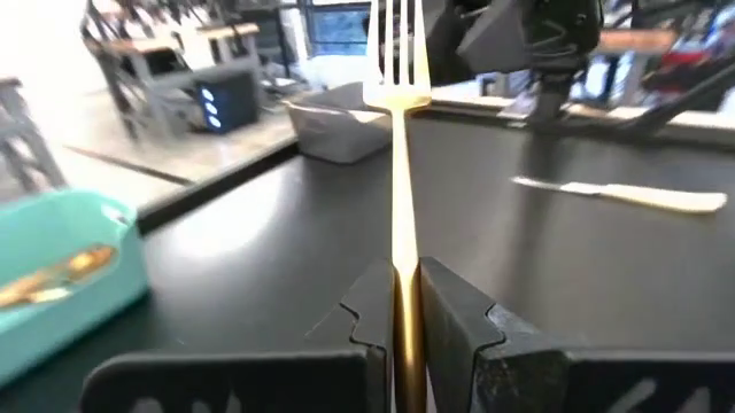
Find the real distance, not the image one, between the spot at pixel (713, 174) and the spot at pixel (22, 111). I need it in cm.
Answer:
326.1 cm
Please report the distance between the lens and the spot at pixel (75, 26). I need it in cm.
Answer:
358.0 cm
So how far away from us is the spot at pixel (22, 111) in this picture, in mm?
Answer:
2307 mm
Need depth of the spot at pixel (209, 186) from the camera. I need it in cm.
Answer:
52.7 cm
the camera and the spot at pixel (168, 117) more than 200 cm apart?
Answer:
yes
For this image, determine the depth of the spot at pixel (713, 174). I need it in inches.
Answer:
20.7 in
